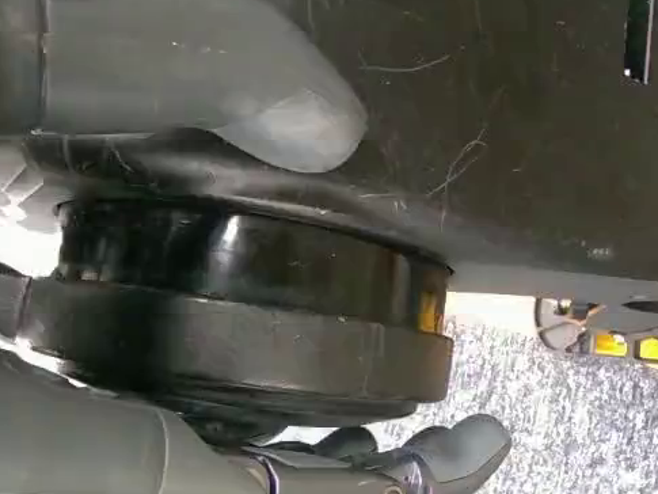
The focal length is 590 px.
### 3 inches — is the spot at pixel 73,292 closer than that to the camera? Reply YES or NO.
NO

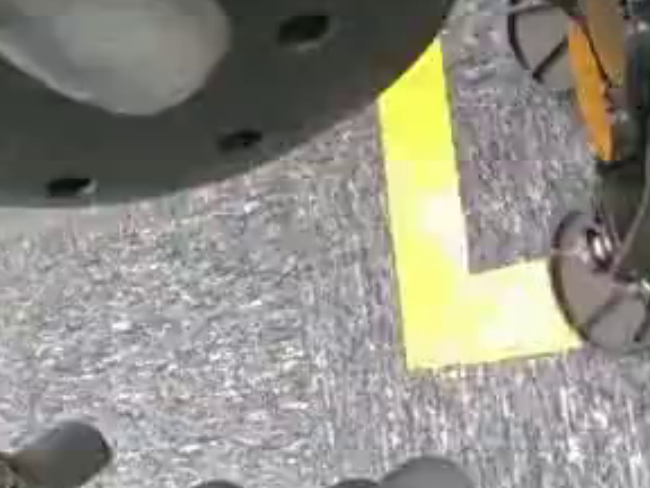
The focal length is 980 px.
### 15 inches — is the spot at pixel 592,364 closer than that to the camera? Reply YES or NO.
NO

